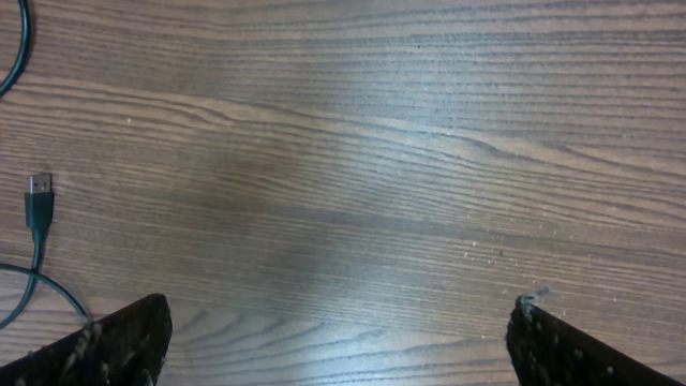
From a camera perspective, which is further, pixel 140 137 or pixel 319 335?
pixel 319 335

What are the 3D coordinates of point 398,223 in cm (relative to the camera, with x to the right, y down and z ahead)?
(4.1, 2.3, 26.7)

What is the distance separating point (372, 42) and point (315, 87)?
51mm

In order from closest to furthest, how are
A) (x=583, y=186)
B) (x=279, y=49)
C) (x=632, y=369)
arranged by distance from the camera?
(x=632, y=369), (x=279, y=49), (x=583, y=186)

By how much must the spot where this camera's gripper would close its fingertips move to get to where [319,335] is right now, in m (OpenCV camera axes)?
(-0.019, 0.080, 0.184)

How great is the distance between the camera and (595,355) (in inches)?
2.56

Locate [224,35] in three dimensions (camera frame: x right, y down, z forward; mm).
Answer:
(-84, -111, 242)

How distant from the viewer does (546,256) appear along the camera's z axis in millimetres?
275

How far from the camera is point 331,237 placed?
0.267 m

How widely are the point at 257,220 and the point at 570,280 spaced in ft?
0.831

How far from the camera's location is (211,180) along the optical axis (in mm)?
257

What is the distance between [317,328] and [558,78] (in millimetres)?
264

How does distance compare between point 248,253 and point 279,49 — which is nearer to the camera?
point 279,49

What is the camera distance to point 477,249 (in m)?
0.272

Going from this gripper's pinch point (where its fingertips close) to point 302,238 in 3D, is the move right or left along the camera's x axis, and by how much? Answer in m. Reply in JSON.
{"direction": "left", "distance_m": 0.031}

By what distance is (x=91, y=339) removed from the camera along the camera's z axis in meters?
0.067

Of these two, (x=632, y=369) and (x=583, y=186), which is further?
(x=583, y=186)

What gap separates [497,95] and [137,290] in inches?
12.23

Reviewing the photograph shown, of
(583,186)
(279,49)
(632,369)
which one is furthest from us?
(583,186)

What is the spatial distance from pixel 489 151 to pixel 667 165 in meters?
0.141

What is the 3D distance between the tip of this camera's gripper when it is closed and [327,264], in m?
0.176

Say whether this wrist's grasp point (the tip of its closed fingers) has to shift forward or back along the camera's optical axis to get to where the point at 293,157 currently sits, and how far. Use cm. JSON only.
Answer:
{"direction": "forward", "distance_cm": 16.1}

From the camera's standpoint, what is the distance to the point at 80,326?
0.272m

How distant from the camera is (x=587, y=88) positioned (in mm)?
255

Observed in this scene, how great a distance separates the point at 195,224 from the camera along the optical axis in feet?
0.860

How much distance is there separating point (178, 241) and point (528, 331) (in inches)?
9.75

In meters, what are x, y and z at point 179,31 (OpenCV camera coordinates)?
(-0.115, -0.113, 0.241)
